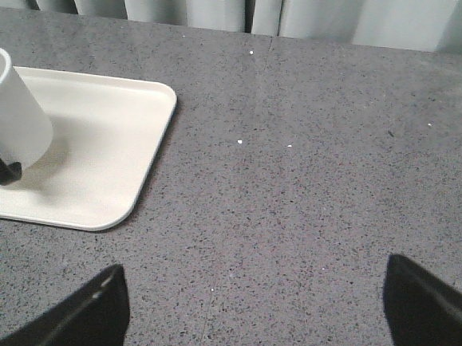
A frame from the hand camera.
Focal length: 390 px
Along the gripper's forward direction, how far do the fingertips have left to the mug at pixel column 20, row 112?
=> 248 mm.
Does the mug at pixel column 20, row 112 lie on the left-hand or right-hand side of the gripper?
=> Going by the photo, left.
